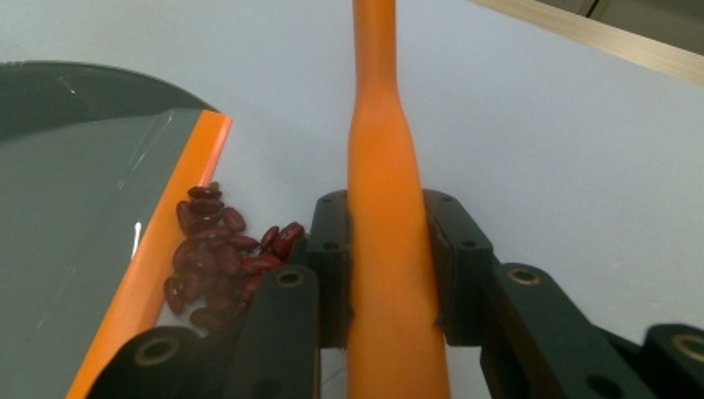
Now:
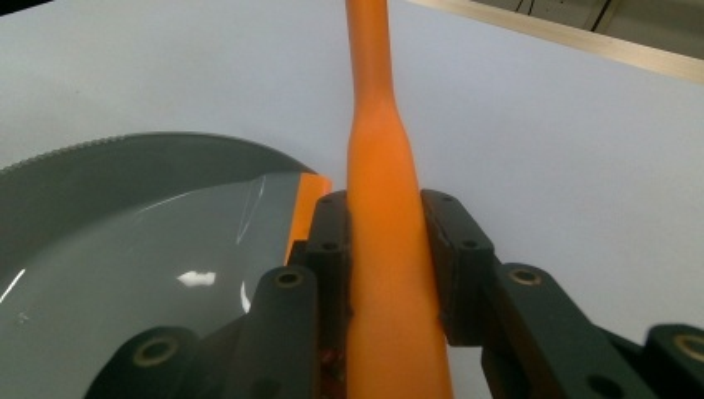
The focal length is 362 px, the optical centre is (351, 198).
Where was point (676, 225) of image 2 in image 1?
[585, 203]
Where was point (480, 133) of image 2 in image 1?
[417, 106]
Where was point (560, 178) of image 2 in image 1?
[485, 153]
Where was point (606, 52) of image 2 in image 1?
[571, 31]
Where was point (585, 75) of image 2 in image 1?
[537, 53]
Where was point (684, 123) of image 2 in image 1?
[621, 106]
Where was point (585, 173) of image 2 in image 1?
[511, 150]
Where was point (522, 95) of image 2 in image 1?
[468, 70]
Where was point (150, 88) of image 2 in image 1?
[94, 46]
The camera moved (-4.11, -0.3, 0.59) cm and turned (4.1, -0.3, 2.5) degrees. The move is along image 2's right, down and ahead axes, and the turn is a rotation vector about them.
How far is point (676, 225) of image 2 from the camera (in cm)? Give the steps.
In image 1: (585, 203)
Lens distortion: small
Without the rotation = (585, 203) rotated by (-4.1, 0.3, -2.5) degrees = (589, 219)
Shift in x = 589 - 676 = -87 px
Pixels from centre = 589 - 351 = 238 px
Depth = (focal length × move right - pixels from centre × move ahead) / shift = (362 × (-4.11) - 238 × 0.59) / (-87) = (-1487.82 - 140.42) / (-87) = -1628.24 / (-87) = 18.7 cm
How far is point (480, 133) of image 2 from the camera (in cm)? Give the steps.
In image 1: (417, 106)
Lens distortion: small
Without the rotation = (417, 106) rotated by (-4.1, 0.3, -2.5) degrees = (414, 130)
Shift in x = 414 - 480 = -66 px
Pixels from centre = 414 - 351 = 63 px
Depth = (focal length × move right - pixels from centre × move ahead) / shift = (362 × (-4.11) - 63 × 0.59) / (-66) = (-1487.82 - 37.17) / (-66) = -1524.99 / (-66) = 23.1 cm
